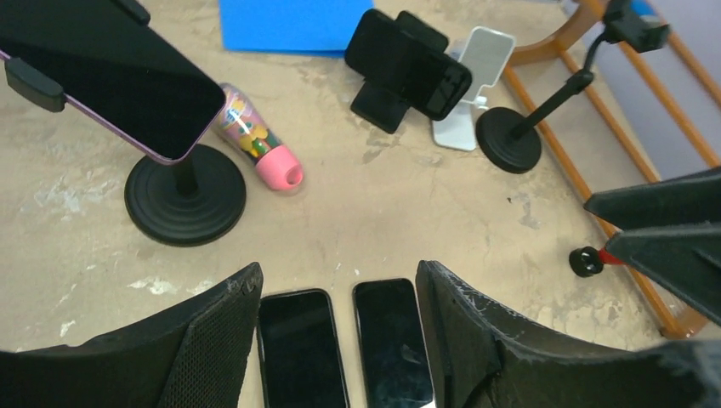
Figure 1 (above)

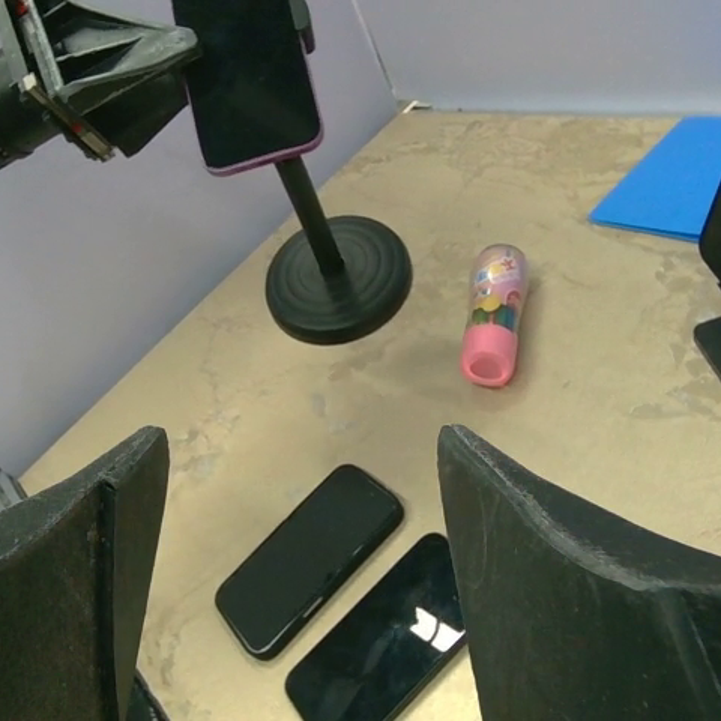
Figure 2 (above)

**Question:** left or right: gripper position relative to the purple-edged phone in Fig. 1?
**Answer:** Right

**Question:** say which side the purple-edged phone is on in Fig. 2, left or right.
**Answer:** Left

